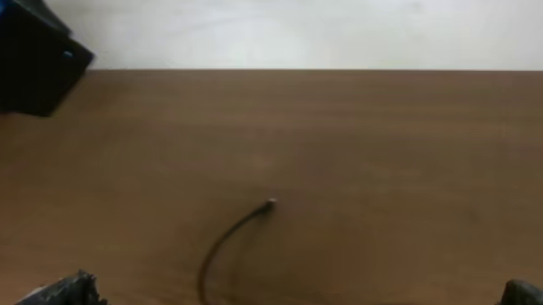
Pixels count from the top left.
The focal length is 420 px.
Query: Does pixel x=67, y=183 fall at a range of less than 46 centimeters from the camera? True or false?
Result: false
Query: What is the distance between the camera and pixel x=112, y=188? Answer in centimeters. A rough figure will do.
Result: 56
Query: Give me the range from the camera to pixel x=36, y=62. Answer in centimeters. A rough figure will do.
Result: 32
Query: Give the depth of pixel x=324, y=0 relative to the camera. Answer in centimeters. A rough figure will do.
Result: 59
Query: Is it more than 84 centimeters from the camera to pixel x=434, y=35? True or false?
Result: false
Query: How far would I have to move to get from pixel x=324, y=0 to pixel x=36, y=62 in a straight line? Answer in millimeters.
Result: 392
